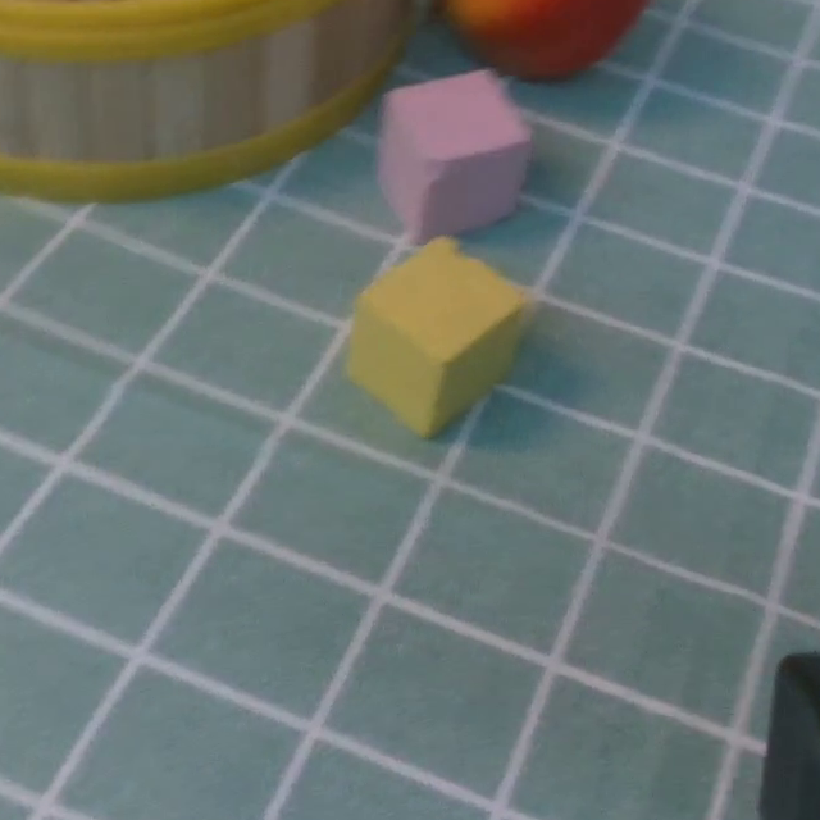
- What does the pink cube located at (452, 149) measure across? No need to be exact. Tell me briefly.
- I'd put it at 52mm.
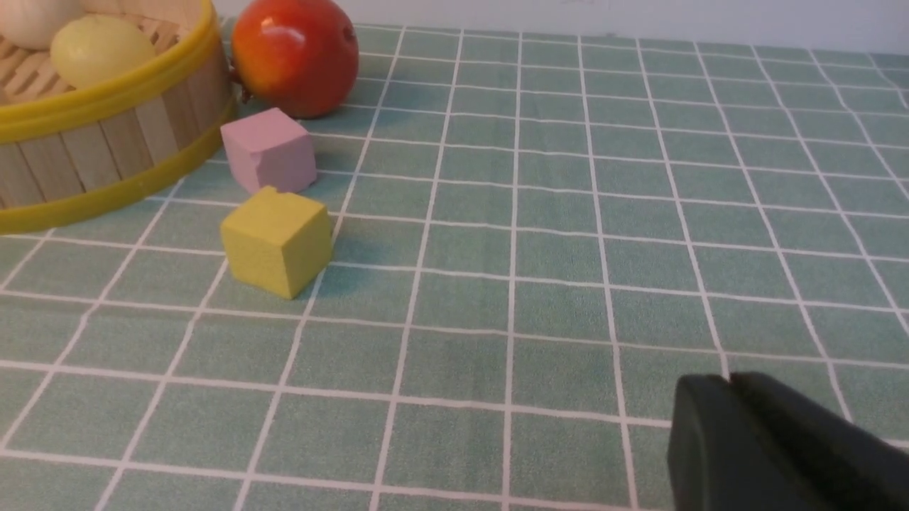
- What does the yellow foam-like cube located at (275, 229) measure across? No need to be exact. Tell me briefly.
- I'd put it at 54mm.
